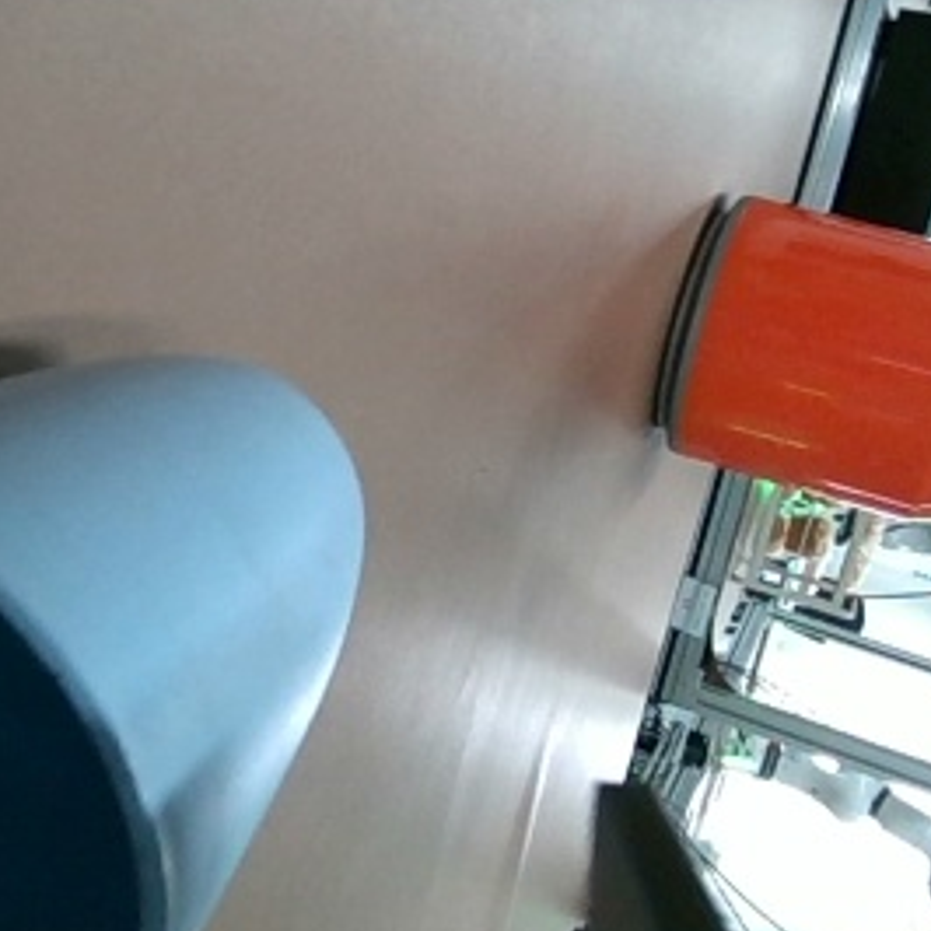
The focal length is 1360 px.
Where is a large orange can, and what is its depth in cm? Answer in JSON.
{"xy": [848, 358], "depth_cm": 80.6}
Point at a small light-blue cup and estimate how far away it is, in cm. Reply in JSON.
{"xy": [47, 600], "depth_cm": 13.5}
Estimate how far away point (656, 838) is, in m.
0.14
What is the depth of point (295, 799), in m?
0.42
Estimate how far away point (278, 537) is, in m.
0.19
